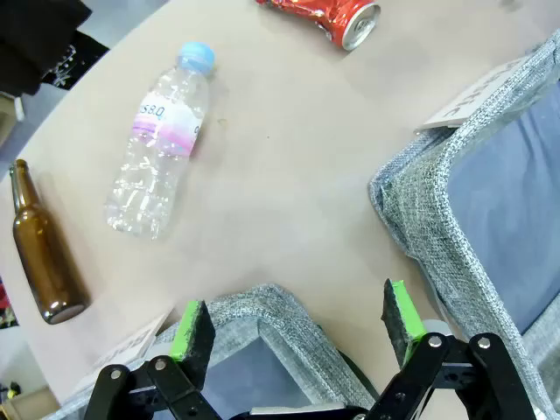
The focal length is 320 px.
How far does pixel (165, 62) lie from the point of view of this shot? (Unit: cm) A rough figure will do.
Approximately 29 centimetres.
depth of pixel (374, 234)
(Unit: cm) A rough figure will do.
Approximately 24 centimetres.
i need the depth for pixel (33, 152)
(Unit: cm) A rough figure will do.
Approximately 31 centimetres.
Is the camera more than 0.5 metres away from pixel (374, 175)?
No.
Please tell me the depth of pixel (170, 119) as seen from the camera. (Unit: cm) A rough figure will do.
Approximately 22 centimetres.
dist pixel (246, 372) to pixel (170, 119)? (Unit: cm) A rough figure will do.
Approximately 21 centimetres.
